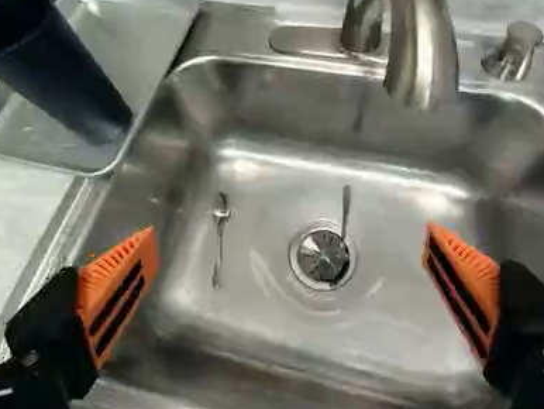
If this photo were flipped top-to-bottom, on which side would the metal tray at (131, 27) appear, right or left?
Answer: Left
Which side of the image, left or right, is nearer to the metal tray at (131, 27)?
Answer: Left
